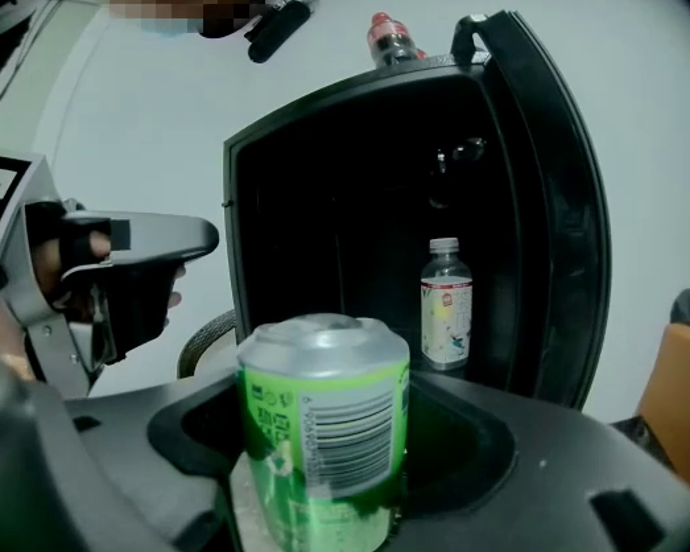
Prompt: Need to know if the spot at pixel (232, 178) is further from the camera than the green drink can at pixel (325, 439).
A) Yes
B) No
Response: A

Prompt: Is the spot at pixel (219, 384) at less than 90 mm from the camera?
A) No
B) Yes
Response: B

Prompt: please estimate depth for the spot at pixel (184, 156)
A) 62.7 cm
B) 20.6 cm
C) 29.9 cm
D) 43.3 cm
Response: A

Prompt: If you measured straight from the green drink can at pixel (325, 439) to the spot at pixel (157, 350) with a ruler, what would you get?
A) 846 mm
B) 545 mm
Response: A

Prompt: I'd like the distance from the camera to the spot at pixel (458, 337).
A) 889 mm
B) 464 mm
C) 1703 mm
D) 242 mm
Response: D

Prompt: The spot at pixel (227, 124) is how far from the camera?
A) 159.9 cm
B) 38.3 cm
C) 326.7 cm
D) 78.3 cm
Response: D

